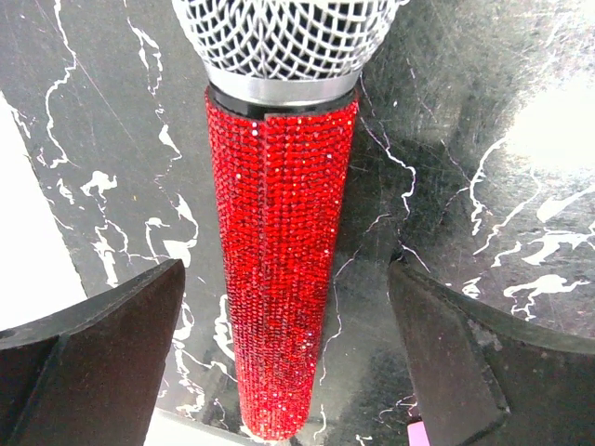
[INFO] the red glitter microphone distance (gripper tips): 93 mm
